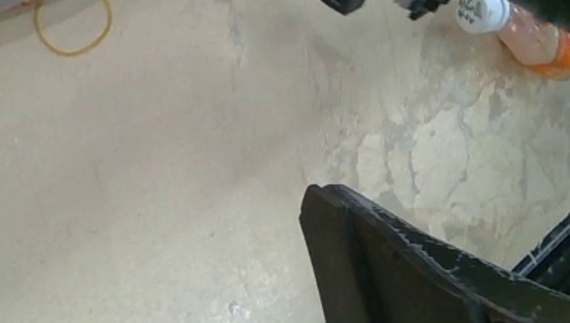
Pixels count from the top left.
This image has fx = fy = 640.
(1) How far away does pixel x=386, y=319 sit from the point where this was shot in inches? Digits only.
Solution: 4.3
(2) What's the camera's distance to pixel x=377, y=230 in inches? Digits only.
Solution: 4.6
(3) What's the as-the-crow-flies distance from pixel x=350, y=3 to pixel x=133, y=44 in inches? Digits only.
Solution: 5.9
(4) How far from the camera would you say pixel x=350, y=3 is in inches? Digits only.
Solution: 10.3
